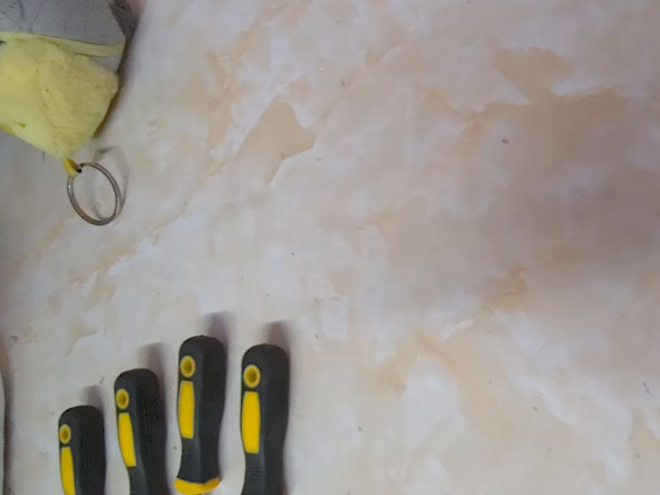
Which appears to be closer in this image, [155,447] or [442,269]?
[442,269]

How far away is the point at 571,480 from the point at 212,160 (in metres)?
0.202

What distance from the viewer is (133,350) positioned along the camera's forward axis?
27.9 cm

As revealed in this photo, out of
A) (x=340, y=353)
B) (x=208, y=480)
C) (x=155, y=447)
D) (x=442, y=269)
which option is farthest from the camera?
(x=155, y=447)

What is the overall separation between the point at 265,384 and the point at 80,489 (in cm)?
12.2

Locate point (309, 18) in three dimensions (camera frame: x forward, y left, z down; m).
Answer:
(0.239, 0.005, -0.090)

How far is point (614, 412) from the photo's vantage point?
144 mm

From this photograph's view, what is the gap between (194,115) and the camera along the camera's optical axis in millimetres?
274

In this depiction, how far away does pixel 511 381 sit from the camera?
0.542 ft

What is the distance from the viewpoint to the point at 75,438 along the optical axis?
27.4cm

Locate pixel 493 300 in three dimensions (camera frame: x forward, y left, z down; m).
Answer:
(0.173, -0.058, 0.017)

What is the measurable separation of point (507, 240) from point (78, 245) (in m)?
0.235

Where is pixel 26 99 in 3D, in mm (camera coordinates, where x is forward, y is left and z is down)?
(276, 129, -59)

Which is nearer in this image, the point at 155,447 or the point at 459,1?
the point at 459,1

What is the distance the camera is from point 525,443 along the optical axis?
0.523 ft

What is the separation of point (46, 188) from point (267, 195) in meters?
0.158

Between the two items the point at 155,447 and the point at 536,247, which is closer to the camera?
the point at 536,247

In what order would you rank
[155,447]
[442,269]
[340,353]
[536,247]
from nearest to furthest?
1. [536,247]
2. [442,269]
3. [340,353]
4. [155,447]

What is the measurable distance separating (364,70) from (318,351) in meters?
0.108

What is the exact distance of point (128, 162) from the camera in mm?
298

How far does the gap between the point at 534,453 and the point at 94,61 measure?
263 millimetres

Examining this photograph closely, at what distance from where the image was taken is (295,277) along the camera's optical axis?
0.227m

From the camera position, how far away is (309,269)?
0.730 ft
